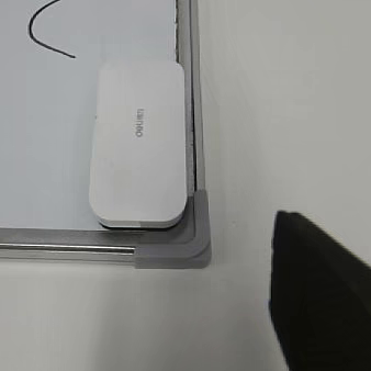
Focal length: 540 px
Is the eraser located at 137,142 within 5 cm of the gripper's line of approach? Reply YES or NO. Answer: NO
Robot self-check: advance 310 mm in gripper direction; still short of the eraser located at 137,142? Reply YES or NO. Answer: NO
